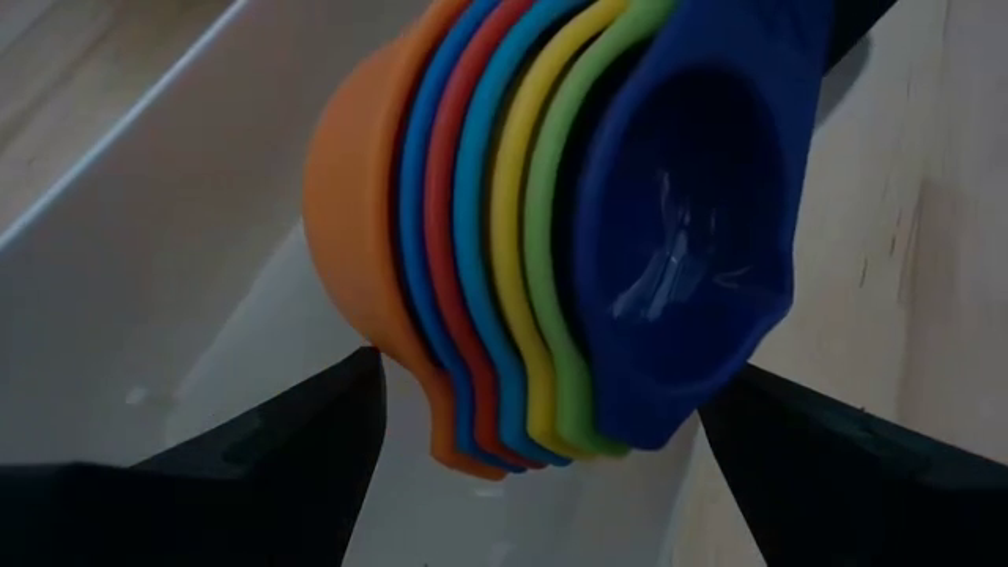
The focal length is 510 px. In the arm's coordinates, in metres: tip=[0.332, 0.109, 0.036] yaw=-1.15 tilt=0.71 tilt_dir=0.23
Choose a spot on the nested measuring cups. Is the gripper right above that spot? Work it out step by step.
Nested measuring cups: at (550, 237)
Spot straight below the gripper: (554, 377)
Offset right in the picture: about -0.012 m
Offset up in the picture: about 0.009 m
Picture right, in the arm's axes = (cos(yaw), sin(yaw)) = (cos(-1.15), sin(-1.15)) = (0.408, -0.913)
Picture up, in the arm's axes = (-sin(yaw), cos(yaw)) = (0.913, 0.408)
Move = offset right * picture right + offset up * picture up = -0.012 * (0.408, -0.913) + 0.009 * (0.913, 0.408) = (0.003, 0.015) m
Target = tip + move = (0.332, 0.109) + (0.003, 0.015) = (0.335, 0.124) m
Distance to move = sqrt(0.003^2 + 0.015^2) = 0.015 m
Lined up (within 0.02 m)? 0.015 < 0.02, so yes
